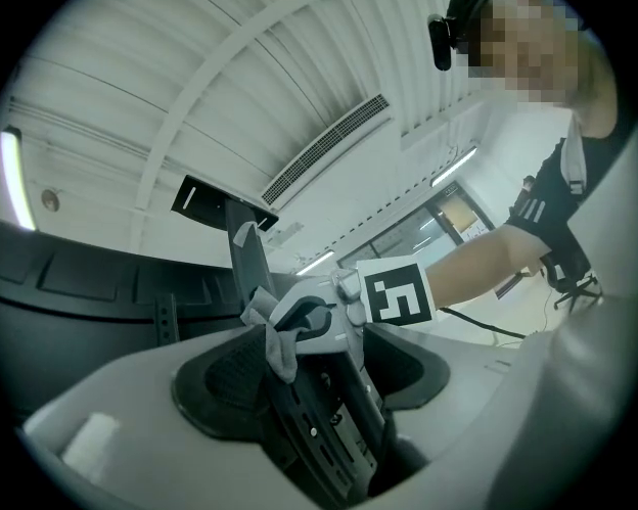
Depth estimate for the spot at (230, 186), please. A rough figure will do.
about 1320 millimetres
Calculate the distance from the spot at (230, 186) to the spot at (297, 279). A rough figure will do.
about 1340 millimetres
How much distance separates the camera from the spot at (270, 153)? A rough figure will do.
about 1224 millimetres
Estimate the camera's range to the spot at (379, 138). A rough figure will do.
about 1155 millimetres
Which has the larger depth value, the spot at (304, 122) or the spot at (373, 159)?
the spot at (373, 159)
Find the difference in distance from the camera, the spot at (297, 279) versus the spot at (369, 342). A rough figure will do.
about 479 millimetres
